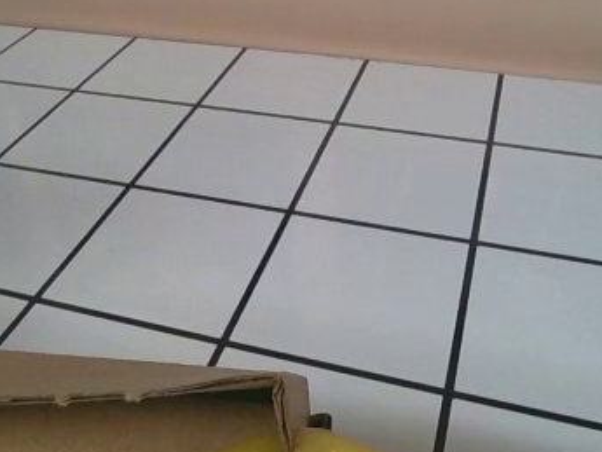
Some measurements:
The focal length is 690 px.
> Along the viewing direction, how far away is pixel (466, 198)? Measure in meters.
~0.390 meters
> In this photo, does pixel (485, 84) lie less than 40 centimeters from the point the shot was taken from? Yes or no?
no
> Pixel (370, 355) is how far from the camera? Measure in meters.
~0.303 meters
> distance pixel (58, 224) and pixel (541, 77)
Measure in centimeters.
~34.8 centimeters
